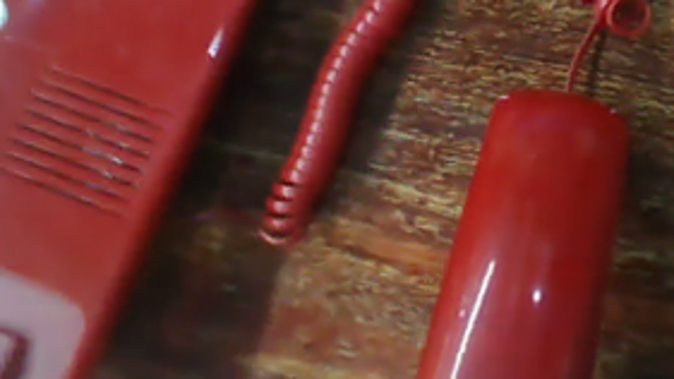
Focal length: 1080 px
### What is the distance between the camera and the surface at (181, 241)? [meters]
About 0.383 meters.

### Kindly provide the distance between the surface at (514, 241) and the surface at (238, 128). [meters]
Close to 0.114 meters.

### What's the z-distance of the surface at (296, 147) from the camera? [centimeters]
The camera is 36.1 centimeters from the surface at (296, 147).

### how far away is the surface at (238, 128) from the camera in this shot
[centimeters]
37.7 centimeters or so.

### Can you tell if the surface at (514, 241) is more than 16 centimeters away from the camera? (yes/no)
yes

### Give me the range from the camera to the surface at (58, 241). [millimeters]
The depth is 342 millimeters.

